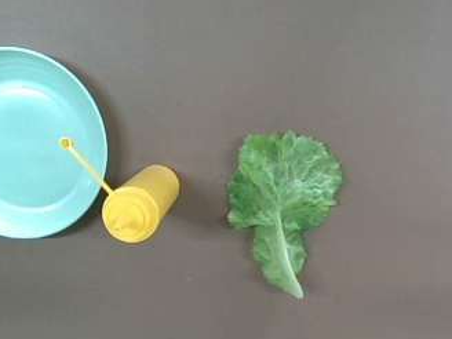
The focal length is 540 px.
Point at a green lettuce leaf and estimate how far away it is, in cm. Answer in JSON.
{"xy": [287, 181], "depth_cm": 55.2}
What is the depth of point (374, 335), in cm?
60.2
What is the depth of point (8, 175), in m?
0.58
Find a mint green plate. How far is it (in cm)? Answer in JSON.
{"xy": [2, 106], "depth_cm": 56.1}
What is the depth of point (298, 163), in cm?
55.2
